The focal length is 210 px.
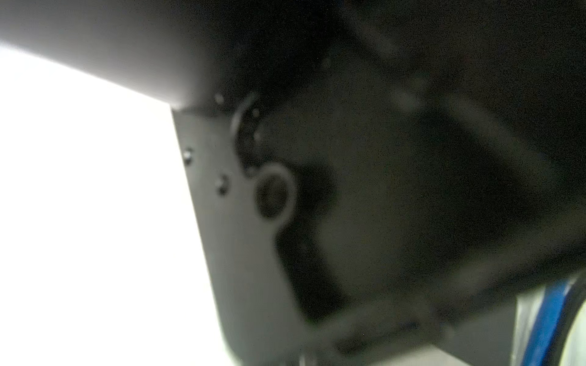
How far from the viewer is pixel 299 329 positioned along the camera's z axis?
0.066 m

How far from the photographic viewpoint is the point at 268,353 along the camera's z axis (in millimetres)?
61

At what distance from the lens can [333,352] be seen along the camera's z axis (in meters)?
0.067
